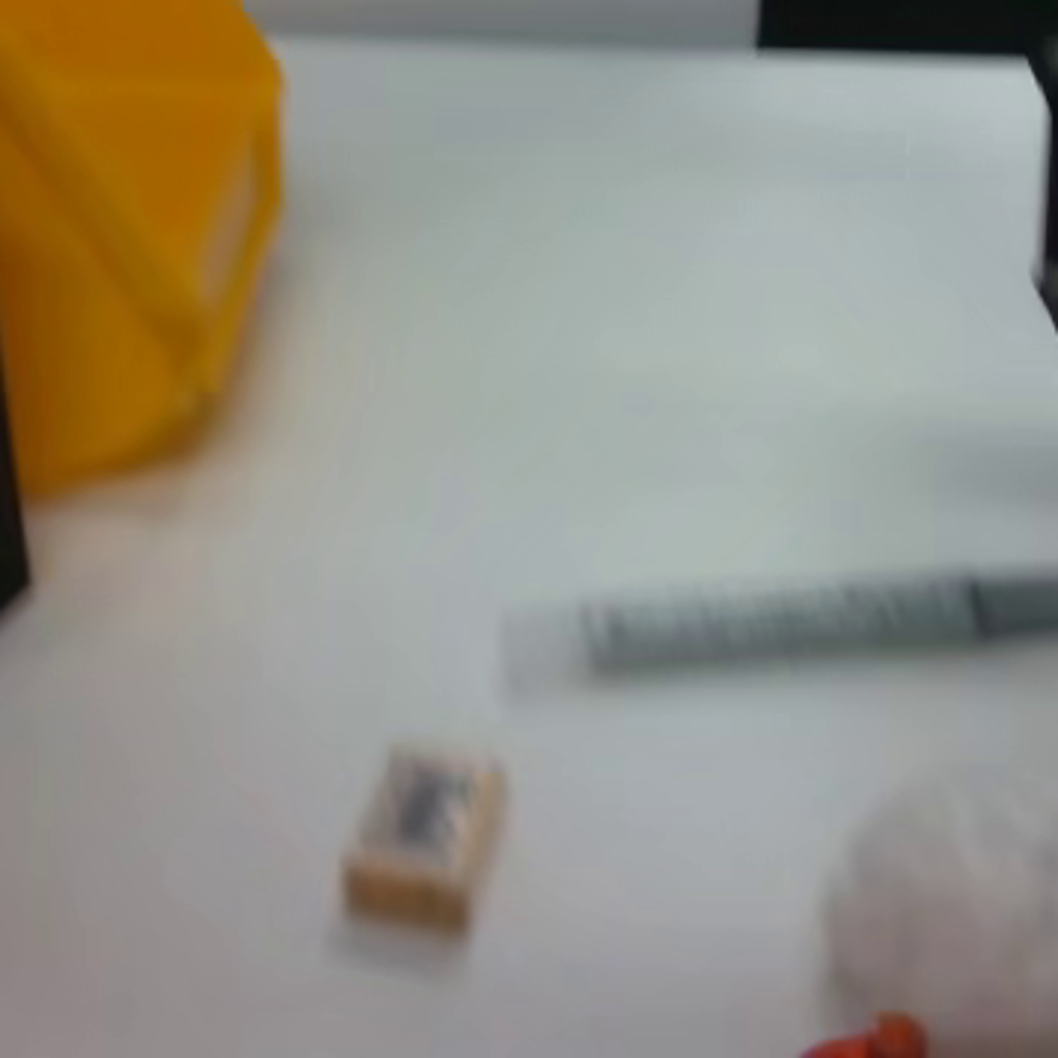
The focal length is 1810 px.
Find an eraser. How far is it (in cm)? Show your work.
Position in the image: (423, 848)
Edges: (397, 920), (451, 753)
Apparent size = √((451 − 397)² + (920 − 753)²) = 176 px
Physical size ≈ 3.3 cm
Distance = focal length × physical size ÷ apparent size = 1810 × 3.3 ÷ 176 = 33.9 cm
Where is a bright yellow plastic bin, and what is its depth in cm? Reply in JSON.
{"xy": [40, 1], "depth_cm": 50.3}
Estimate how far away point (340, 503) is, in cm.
43.1
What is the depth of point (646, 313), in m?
0.516
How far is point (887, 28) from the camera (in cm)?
166.0
